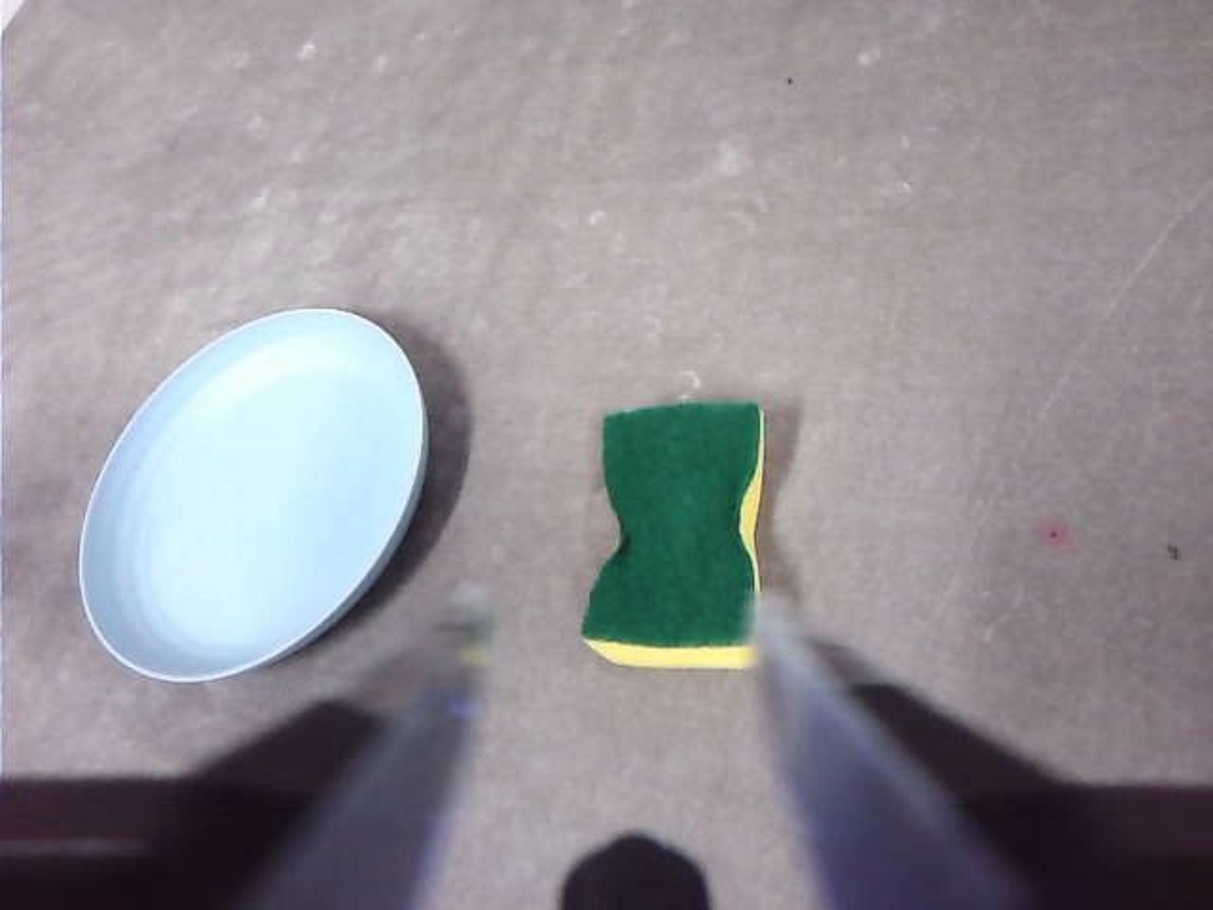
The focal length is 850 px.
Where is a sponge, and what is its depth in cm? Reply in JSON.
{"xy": [671, 596], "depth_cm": 31.5}
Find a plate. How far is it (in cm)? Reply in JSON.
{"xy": [254, 493], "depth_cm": 45.3}
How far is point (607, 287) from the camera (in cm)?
43.5
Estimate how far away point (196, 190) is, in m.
0.60
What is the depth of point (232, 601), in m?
0.43
